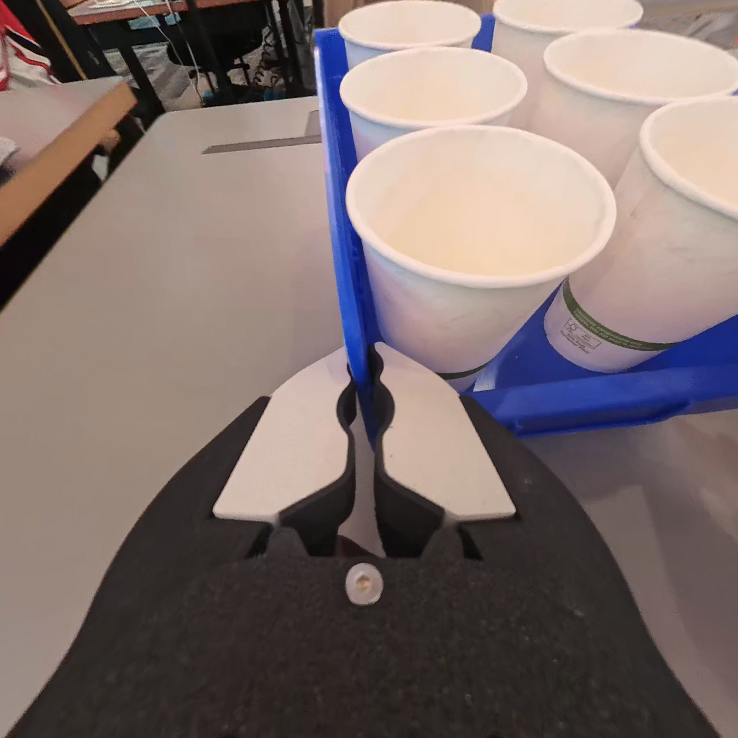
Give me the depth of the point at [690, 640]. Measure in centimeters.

13.9

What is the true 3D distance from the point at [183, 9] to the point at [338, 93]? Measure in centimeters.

222.6

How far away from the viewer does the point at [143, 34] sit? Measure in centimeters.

173.8

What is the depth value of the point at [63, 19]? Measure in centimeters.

79.5

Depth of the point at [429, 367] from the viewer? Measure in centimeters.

14.6

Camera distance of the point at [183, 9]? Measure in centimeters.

153.2

